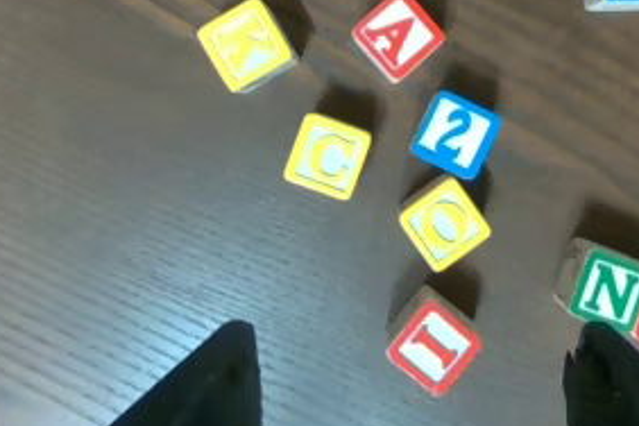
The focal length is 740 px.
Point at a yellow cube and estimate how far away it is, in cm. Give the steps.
Location: (329, 148)
Opposite edges: (315, 191), (340, 123)
Apparent span = sqrt((340 - 315)**2 + (191 - 123)**2) = 72 px
True span ~ 3.0 cm
Distance = focal length * true span / apparent span = 740 * 3.0 / 72 = 30.8 cm
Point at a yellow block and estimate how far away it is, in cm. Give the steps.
Location: (245, 44)
Opposite edges: (226, 12), (265, 78)
Apparent span = sqrt((265 - 226)**2 + (78 - 12)**2) = 77 px
True span ~ 3.2 cm
Distance = focal length * true span / apparent span = 740 * 3.2 / 77 = 30.8 cm
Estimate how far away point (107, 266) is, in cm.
33.4
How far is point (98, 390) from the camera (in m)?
0.33
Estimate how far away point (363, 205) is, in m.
0.34
